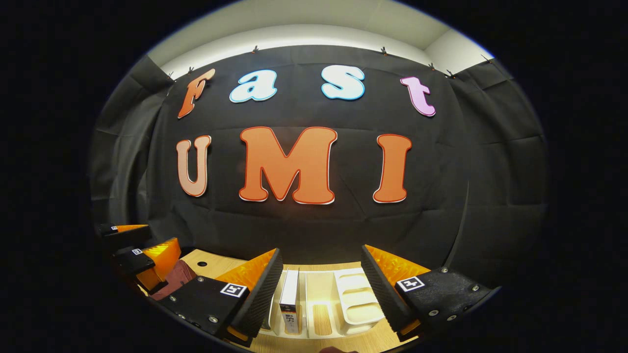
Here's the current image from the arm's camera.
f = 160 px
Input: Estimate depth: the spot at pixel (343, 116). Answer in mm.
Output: about 568 mm
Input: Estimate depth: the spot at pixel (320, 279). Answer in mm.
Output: about 380 mm
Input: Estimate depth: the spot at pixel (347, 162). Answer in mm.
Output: about 577 mm
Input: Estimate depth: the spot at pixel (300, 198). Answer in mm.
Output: about 583 mm
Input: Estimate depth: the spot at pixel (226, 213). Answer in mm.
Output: about 591 mm
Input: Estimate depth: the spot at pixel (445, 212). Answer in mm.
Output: about 624 mm
